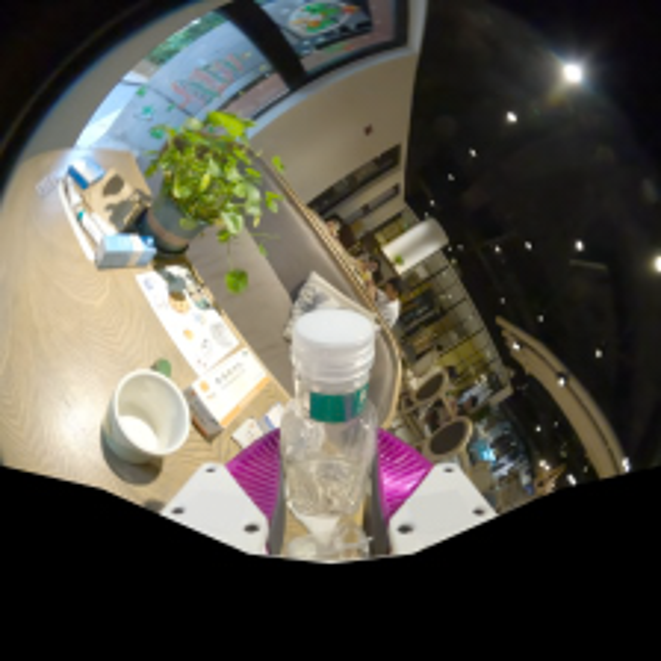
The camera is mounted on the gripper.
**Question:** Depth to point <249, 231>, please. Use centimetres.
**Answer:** 132

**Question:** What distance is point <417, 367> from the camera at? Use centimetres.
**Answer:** 384

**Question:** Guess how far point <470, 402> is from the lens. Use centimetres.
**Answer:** 390

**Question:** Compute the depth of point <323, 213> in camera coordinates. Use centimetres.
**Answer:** 438

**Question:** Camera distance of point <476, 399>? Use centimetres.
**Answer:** 389

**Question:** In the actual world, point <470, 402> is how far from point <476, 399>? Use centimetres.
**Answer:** 13

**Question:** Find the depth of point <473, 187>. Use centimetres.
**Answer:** 295

